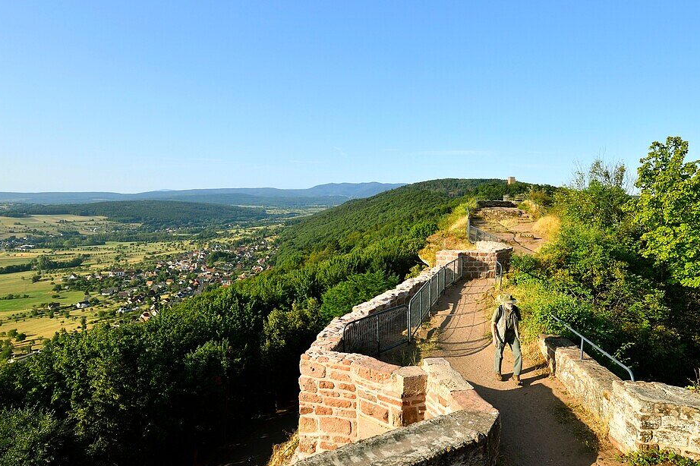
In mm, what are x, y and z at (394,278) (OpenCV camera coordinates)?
(1966, 1991, 16311)

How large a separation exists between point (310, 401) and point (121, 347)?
35.9 ft

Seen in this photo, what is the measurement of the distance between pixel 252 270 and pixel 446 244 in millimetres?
43466

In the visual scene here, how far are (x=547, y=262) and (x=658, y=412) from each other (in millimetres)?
7305

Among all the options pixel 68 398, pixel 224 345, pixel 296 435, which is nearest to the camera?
pixel 296 435

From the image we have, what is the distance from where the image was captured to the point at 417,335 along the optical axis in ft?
29.8

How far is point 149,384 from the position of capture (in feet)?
46.3

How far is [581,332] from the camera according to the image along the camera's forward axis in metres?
7.77

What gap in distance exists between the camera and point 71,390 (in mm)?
13874

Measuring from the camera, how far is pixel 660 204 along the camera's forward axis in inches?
561

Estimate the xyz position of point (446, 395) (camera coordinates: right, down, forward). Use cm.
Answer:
(124, 209, 482)

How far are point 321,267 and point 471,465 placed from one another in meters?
23.4

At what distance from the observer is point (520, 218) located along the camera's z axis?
27.5m

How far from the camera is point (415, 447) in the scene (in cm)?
365

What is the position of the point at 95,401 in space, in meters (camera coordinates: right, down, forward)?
(-8.29, 5.53, 13.01)

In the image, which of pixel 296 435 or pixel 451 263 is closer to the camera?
pixel 296 435

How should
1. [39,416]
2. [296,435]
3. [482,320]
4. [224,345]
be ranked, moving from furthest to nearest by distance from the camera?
[224,345] → [39,416] → [482,320] → [296,435]

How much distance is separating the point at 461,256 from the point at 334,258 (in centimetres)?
1689

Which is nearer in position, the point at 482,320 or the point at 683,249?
the point at 482,320

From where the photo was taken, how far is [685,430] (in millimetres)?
4463

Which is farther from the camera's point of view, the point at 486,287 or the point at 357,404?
the point at 486,287

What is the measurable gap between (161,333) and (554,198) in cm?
2552

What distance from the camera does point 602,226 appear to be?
16.4 metres
